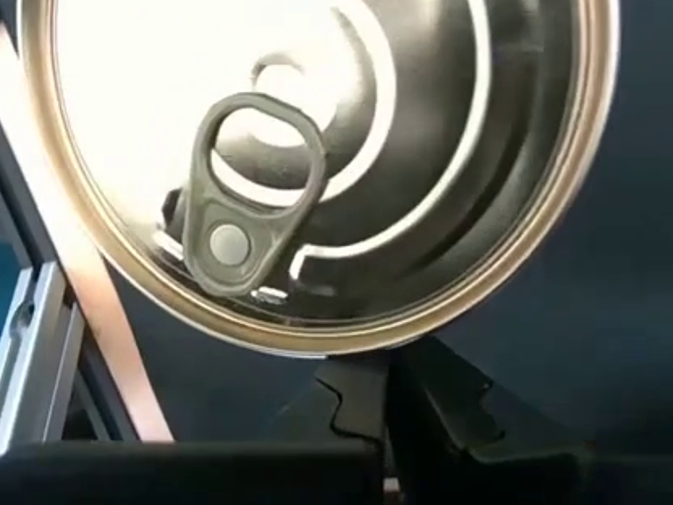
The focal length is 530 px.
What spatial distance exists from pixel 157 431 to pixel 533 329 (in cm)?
14.3

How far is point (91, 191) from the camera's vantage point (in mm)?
91

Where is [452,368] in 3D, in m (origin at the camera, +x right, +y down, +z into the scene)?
(0.017, 0.017, 0.079)

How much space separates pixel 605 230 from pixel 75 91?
12.6 centimetres

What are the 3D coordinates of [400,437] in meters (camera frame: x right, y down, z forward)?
(0.011, 0.031, 0.087)

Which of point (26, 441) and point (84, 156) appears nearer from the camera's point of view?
point (84, 156)

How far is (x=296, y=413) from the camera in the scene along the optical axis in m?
0.066

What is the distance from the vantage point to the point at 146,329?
0.619 ft

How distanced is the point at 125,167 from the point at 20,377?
119 mm

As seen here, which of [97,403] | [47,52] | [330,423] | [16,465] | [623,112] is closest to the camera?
[16,465]

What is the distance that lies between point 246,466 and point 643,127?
0.425 ft

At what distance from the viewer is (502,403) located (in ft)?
0.227

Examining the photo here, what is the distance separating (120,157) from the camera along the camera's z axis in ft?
0.301

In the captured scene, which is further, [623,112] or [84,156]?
[623,112]

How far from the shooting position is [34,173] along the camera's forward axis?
0.182 meters

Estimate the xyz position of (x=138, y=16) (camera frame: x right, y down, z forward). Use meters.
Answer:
(-0.034, -0.040, 0.088)

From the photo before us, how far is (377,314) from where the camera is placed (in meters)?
0.084

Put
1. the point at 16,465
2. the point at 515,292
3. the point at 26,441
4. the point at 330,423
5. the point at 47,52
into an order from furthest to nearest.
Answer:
the point at 26,441 → the point at 515,292 → the point at 47,52 → the point at 330,423 → the point at 16,465

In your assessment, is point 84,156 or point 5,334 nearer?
point 84,156

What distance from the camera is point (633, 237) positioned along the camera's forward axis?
0.134 meters

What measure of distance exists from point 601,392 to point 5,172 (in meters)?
0.208

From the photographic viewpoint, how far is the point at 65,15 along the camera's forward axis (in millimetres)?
86

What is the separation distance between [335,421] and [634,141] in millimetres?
108
